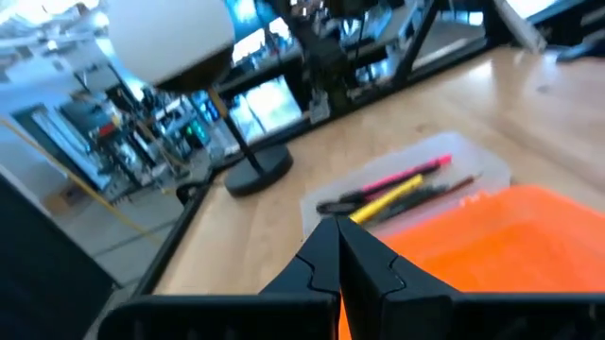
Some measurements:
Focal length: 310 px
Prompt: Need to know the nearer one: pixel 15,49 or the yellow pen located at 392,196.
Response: the yellow pen located at 392,196

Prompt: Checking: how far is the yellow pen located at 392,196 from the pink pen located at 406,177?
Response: around 4.3 cm

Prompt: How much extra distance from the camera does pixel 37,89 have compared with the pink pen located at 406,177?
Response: around 359.3 cm

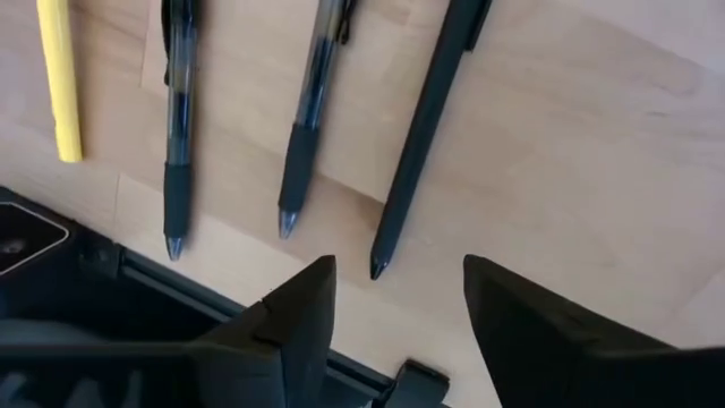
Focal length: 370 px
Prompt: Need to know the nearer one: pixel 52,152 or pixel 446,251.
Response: pixel 446,251

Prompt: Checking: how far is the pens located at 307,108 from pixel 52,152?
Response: around 14.9 cm

